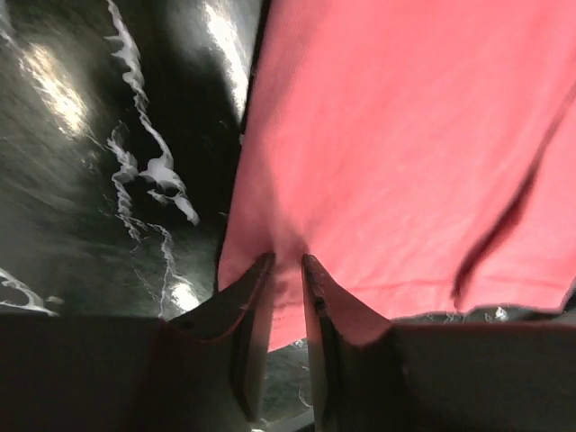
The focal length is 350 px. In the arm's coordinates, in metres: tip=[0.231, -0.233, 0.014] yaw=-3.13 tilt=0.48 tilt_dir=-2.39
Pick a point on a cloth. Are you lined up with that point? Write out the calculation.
Cloth: pixel (409, 157)
Going straight down, the gripper lands at: (283, 262)
Gap right in the image ≈ 0.054 m
Gap up in the image ≈ 0.041 m
Image right, in the arm's axes = (cos(yaw), sin(yaw)) = (cos(-3.13), sin(-3.13)) = (-1.000, -0.012)
Image up, in the arm's axes = (-sin(yaw), cos(yaw)) = (0.012, -1.000)
Move = gap right × image right + gap up × image up = 0.054 × (-1.000, -0.012) + 0.041 × (0.012, -1.000) = (-0.054, -0.042) m
Target = tip + move = (0.231, -0.233) + (-0.054, -0.042) = (0.177, -0.275) m
Length of the move = √((-0.054)² + (-0.042)²) = 0.068 m
Lined up (within 0.02 m)? 0.068 ≥ 0.02, so no
